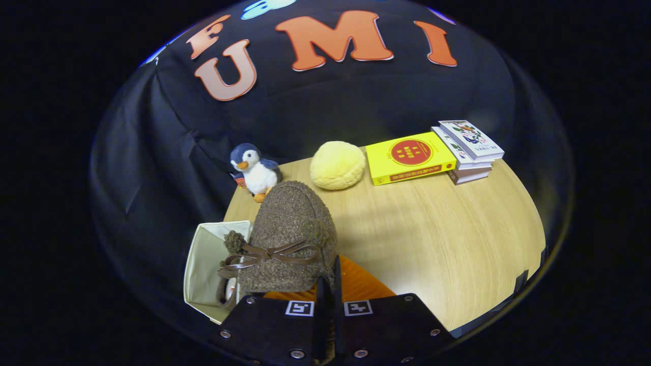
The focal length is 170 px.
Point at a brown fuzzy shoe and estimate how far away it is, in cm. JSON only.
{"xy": [292, 234], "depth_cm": 12.8}
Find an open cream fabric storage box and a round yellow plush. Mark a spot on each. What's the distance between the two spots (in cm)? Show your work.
Open cream fabric storage box: at (203, 264), depth ~ 27.9 cm
Round yellow plush: at (337, 165), depth ~ 44.9 cm
Difference across the image ~ 43.7 cm
Depth difference = 44.9 - 27.9 = 17.0 cm
Distance = sqrt(difference across the image**2 + depth difference**2) = sqrt(43.7**2 + 17.0**2) = 46.9 cm
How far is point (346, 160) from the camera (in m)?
0.45
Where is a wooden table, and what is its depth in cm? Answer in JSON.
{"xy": [447, 229], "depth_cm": 33.2}
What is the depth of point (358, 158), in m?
0.46
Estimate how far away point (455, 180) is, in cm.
39.8
